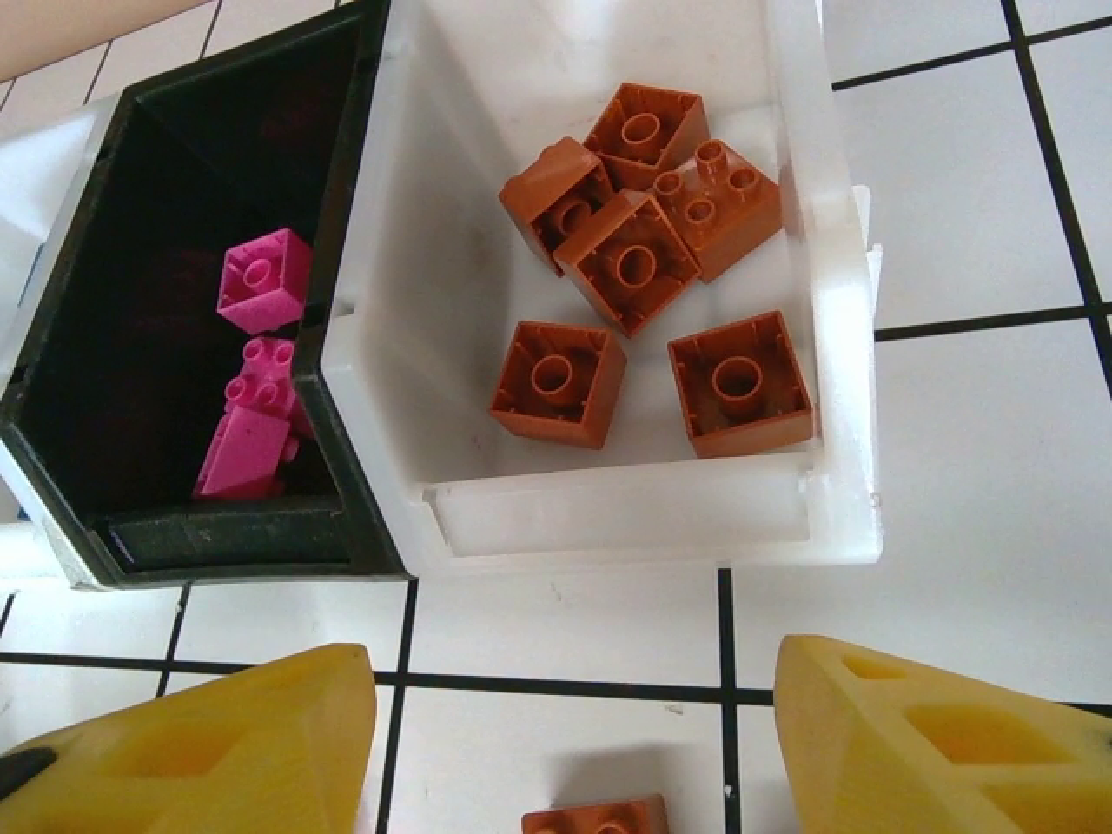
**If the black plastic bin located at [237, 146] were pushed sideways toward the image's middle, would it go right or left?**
Right

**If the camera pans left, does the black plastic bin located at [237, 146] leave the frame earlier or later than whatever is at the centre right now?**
Later

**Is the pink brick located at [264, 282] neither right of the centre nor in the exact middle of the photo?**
Yes

